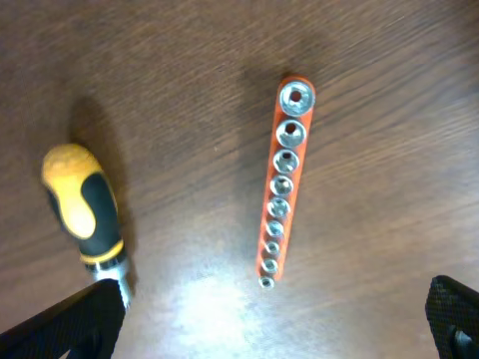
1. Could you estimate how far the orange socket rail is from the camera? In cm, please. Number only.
14.6
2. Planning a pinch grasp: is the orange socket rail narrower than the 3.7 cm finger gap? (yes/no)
Yes.
